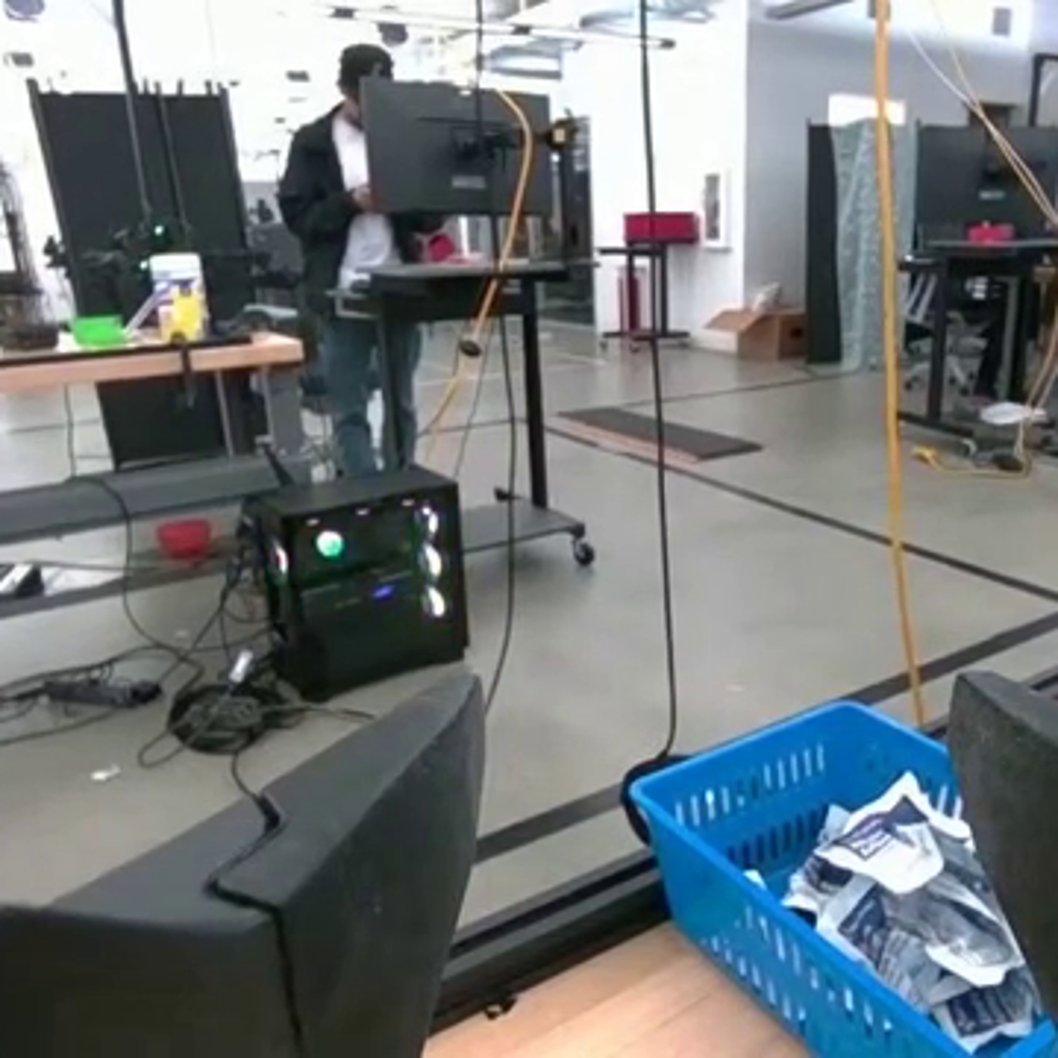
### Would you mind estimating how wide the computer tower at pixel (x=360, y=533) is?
about 0.44 m

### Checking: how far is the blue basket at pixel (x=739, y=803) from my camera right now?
about 0.35 m

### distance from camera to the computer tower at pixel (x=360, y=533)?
about 2.18 m

